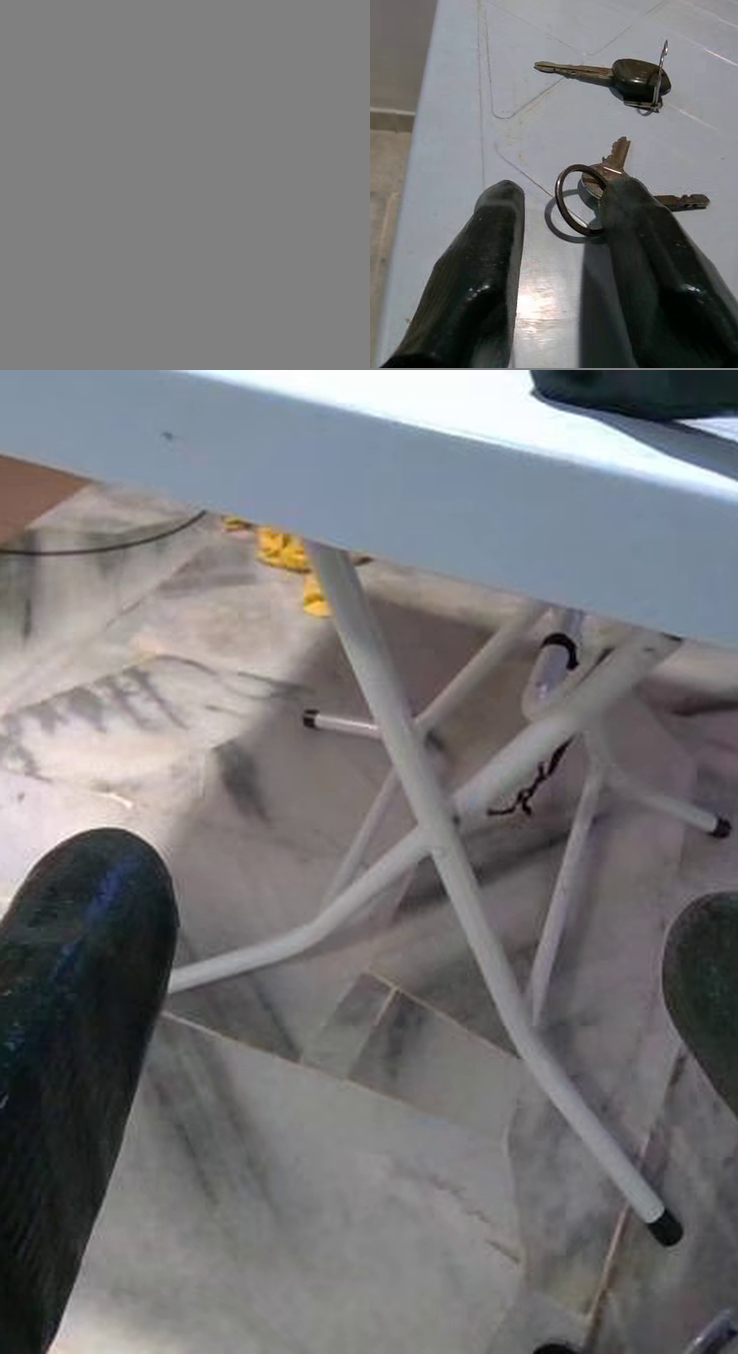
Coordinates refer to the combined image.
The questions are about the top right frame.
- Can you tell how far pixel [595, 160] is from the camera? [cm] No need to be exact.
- Estimated at 13 cm.
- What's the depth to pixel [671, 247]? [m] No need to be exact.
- About 0.06 m from the camera.
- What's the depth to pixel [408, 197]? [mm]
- Approximately 105 mm.
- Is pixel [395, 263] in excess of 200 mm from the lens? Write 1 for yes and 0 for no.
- 0
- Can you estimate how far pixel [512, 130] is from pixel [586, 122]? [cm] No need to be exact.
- 4 cm or so.
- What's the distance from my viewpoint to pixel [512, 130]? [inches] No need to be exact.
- Its depth is about 5 in.
